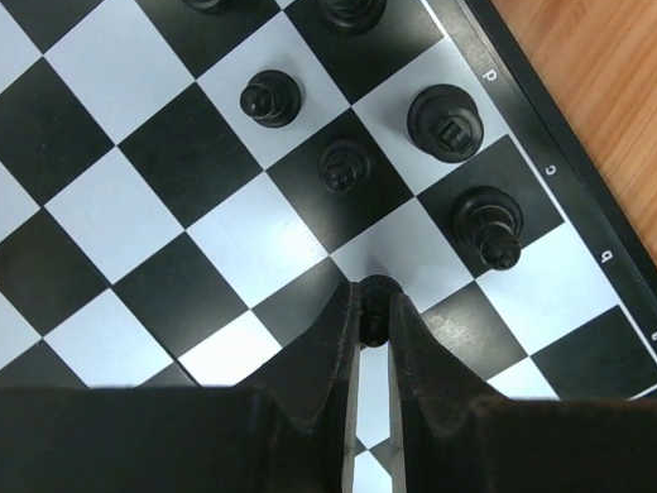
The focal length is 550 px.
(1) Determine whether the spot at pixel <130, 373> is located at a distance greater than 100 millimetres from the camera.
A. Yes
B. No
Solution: A
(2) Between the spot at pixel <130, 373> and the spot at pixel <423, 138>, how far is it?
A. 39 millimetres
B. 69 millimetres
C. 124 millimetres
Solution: C
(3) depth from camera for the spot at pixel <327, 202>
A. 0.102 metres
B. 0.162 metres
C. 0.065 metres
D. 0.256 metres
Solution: B
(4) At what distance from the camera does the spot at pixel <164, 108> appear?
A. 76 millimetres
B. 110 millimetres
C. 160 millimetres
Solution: C
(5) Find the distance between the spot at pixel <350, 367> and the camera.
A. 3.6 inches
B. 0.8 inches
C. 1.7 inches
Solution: A
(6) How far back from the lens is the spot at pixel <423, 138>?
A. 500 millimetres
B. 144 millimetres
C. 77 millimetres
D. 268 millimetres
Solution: B
